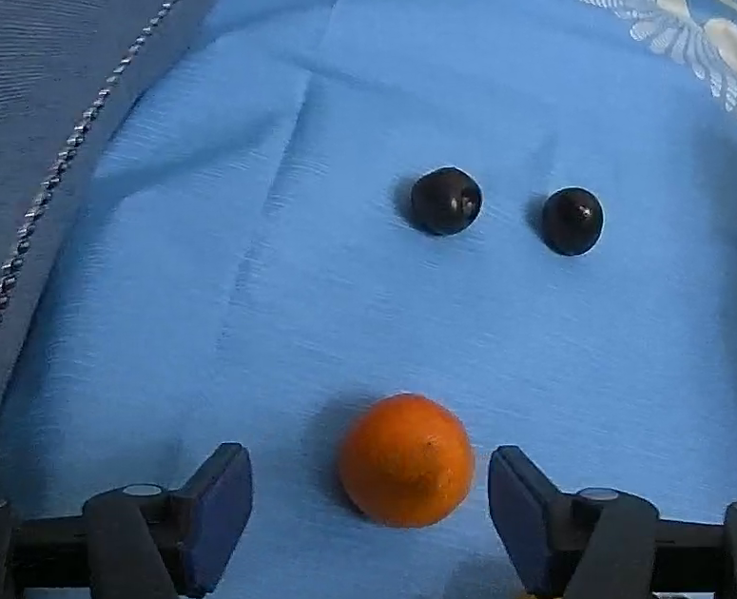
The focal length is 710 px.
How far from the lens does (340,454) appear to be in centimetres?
19.7

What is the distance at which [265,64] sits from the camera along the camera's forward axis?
0.965ft

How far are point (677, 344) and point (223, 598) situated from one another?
0.216 meters

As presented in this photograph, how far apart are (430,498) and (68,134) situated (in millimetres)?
148

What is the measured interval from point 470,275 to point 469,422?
0.061 meters

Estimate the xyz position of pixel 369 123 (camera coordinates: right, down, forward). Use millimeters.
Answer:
(0, -74, 293)

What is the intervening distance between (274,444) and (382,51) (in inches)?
7.74

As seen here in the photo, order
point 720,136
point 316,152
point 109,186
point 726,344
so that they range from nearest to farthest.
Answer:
point 109,186
point 316,152
point 726,344
point 720,136

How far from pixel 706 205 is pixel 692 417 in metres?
0.134

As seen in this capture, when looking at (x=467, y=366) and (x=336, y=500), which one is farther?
(x=467, y=366)

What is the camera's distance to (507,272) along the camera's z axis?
0.904ft

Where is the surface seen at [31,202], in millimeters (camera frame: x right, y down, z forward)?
(-92, -26, 177)

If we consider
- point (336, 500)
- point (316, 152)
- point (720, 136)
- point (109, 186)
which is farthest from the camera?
point (720, 136)

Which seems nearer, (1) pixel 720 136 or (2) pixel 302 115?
(2) pixel 302 115

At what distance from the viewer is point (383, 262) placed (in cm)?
25.8

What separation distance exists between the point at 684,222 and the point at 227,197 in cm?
22.7

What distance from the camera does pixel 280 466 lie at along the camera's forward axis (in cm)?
20.4

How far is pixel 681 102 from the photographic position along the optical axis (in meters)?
0.387

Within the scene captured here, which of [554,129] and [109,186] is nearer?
[109,186]

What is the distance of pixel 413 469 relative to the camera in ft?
0.618

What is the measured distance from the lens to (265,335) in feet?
0.742

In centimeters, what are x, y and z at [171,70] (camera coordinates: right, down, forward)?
(-8.4, -9.7, 28.2)

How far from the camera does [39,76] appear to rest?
0.150m
